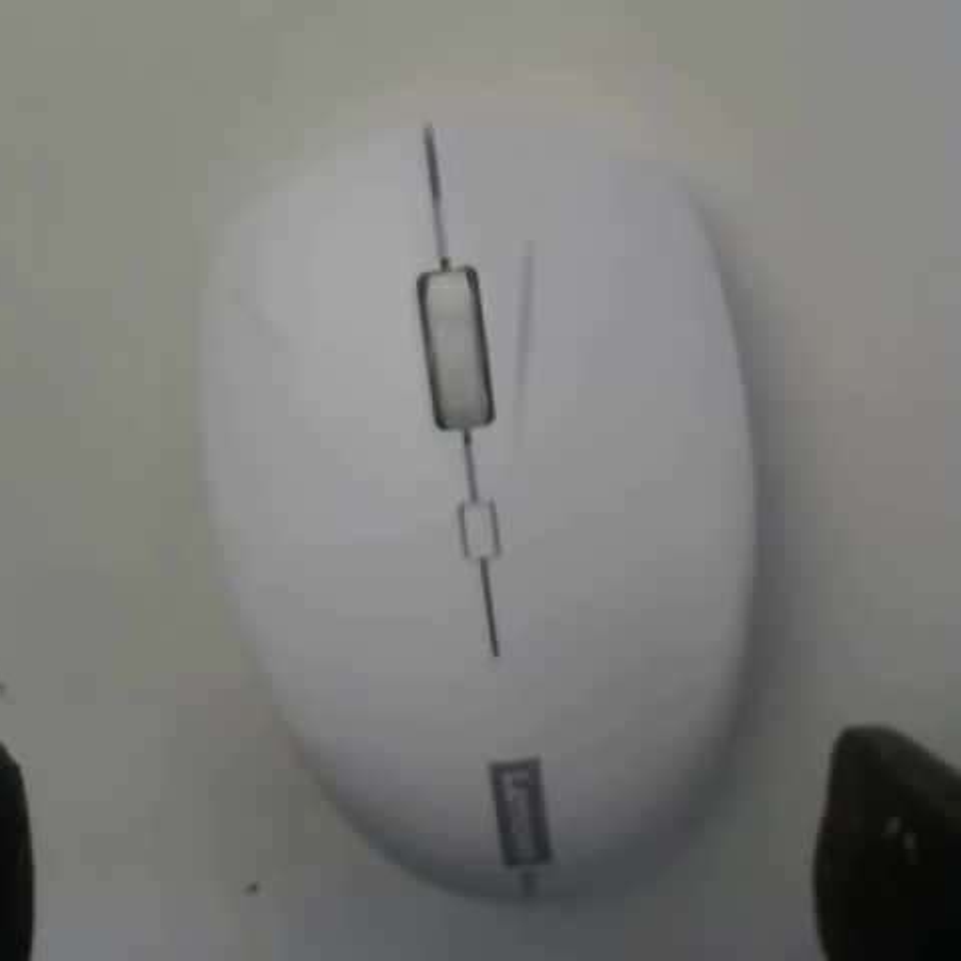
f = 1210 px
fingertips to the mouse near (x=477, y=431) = 0.7 centimetres to the right; 3.3 centimetres up; 1.3 centimetres forward.
